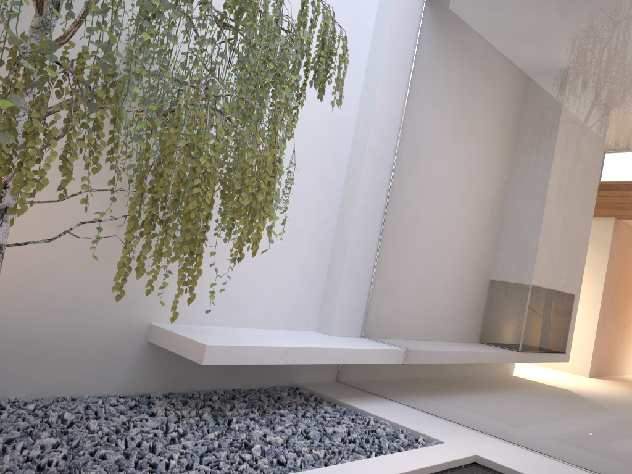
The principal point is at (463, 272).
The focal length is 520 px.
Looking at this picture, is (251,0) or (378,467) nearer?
(251,0)

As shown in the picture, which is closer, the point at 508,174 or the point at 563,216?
the point at 563,216

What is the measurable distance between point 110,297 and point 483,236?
219 cm

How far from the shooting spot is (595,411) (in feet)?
9.27

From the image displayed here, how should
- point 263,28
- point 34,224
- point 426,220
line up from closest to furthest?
1. point 263,28
2. point 34,224
3. point 426,220

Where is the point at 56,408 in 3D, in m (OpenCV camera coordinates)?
(-1.96, 0.66, 2.52)

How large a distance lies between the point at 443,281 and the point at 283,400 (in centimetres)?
131

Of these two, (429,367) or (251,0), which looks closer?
(251,0)

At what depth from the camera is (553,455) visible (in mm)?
2937

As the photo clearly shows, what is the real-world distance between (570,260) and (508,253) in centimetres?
44

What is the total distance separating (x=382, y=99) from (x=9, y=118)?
9.08 feet

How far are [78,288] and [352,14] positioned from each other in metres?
2.59

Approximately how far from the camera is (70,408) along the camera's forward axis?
2553 mm

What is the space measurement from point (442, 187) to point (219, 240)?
1.52 m

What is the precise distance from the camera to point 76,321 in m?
2.73

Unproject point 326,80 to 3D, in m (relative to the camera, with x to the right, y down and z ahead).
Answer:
(-0.68, -0.94, 2.54)

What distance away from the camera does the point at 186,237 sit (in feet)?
5.51

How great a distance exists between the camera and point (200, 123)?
5.52ft

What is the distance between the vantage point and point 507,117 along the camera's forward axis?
3.48 meters

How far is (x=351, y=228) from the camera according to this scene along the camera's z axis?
3.85 m

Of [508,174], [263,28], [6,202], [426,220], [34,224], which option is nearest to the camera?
[263,28]

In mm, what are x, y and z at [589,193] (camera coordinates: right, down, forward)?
(735, -460, 3037)

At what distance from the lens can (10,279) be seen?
8.22ft
